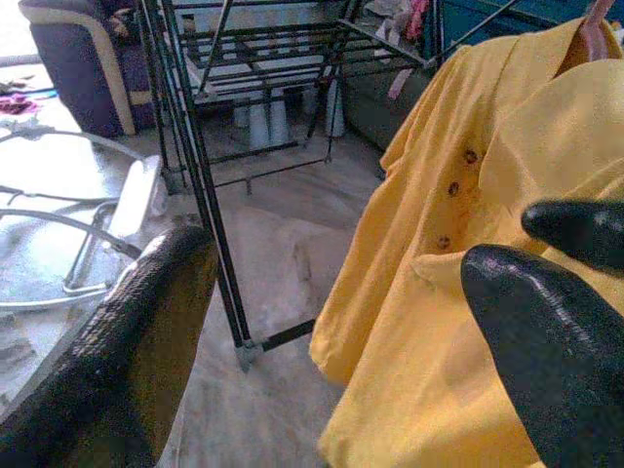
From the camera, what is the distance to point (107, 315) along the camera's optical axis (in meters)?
0.063

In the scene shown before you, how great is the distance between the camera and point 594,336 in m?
0.063

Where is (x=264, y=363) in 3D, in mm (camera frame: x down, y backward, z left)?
(286, -873, 113)

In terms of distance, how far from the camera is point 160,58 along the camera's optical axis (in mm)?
664

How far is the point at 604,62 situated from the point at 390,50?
83.6 cm

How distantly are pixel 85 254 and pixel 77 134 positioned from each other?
1.050 feet

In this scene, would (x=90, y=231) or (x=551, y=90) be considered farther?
(x=90, y=231)

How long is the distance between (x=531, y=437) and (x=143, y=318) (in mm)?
73

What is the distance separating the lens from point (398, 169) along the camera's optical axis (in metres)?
0.373

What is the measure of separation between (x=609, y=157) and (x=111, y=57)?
1.504m

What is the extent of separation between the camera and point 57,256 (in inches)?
41.76

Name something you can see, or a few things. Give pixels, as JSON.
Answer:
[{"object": "yellow shirt", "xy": [458, 253]}]

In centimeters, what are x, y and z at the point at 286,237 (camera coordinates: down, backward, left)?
(1.3, -117.0, 8.8)

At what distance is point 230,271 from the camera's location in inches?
30.89

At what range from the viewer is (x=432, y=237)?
32.6cm

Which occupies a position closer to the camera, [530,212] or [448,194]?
[530,212]

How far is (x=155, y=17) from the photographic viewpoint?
641mm
